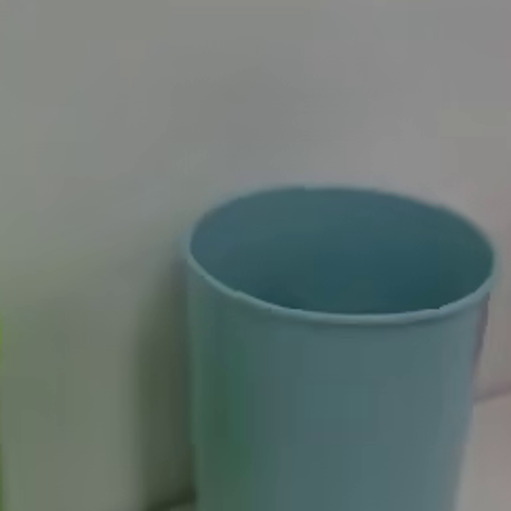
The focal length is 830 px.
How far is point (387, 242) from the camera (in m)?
0.50
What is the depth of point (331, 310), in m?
0.52
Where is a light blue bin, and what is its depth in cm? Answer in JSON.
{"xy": [333, 373], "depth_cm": 37.5}
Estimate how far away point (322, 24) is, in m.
0.50
